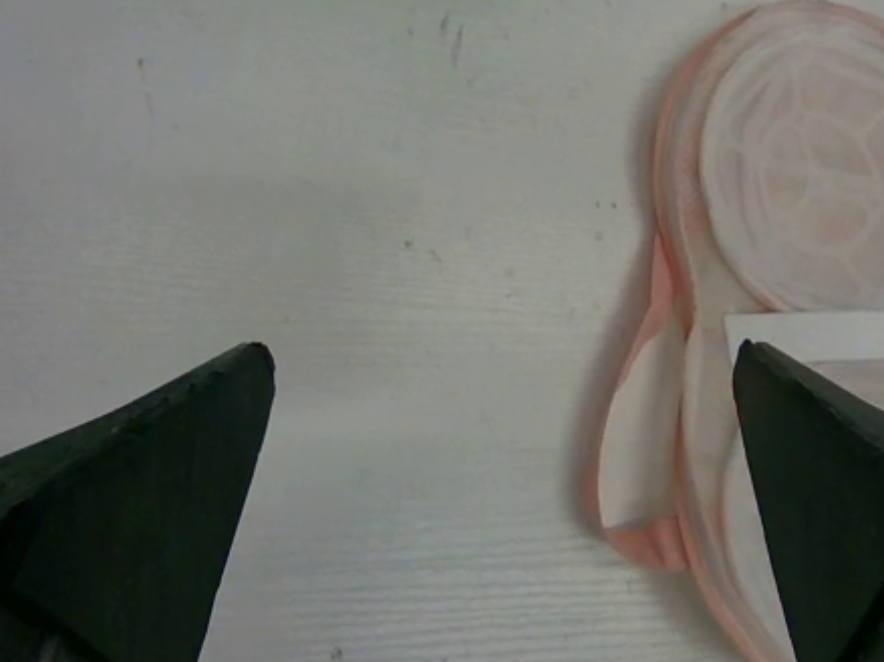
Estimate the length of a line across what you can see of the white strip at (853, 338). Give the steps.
True size ≈ 2.4 cm
Edge pixels: (853, 310), (854, 359)
Apparent size = sqrt((854 - 853)^2 + (359 - 310)^2) = 49 px
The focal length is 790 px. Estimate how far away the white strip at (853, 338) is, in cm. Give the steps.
Distance = focal length * true size / apparent size = 790 * 2.4 / 49 = 38.7 cm
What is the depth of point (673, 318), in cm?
35.1
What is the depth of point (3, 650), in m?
0.07
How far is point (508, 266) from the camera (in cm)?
33.3
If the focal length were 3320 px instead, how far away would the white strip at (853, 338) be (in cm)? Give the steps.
Distance = focal length * true size / apparent size = 3320 * 2.4 / 49 = 162.6 cm
